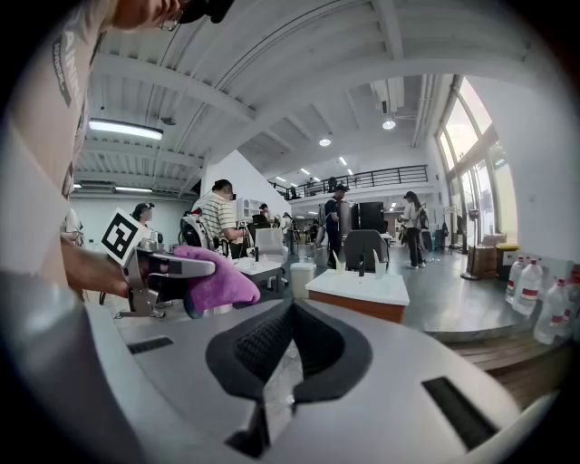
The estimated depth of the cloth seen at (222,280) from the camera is 0.21 meters.
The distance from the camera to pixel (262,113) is 1.49 meters.
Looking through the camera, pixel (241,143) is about 2.04 meters away.
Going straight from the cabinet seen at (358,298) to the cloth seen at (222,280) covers 0.74 meters.
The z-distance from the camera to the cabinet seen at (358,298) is 0.69 meters.
